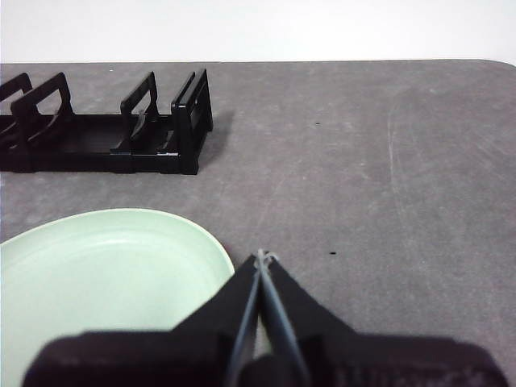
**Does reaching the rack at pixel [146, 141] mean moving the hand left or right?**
Left, I think.

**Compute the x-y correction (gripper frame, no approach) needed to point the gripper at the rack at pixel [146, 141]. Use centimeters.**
To line the gripper up with the rack at pixel [146, 141] in its own frame, it should move 14.1 centimeters to the left and 2.9 centimeters down.

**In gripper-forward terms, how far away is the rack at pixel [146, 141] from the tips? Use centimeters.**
31.5 centimeters ahead.

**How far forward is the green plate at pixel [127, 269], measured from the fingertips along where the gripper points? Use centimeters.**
12.6 centimeters more.

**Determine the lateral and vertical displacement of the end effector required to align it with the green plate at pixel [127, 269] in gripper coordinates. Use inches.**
It's 4.1 inches to the left and 3.4 inches down.

